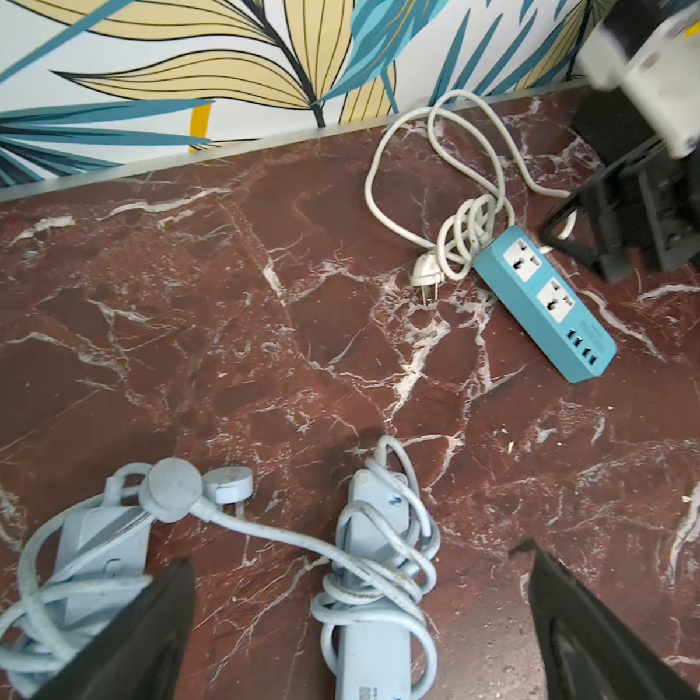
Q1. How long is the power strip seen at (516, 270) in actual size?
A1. 160 mm

